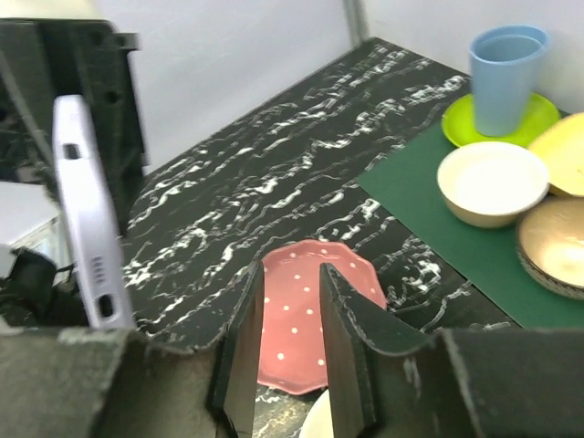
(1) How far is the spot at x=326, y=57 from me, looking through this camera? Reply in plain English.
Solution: 83.9 cm, roughly.
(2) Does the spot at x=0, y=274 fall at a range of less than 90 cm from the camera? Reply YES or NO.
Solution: YES
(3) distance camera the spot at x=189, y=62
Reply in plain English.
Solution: It's about 70.2 cm away.
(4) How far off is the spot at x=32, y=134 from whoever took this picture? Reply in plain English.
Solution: The spot at x=32, y=134 sits about 18.8 cm away.
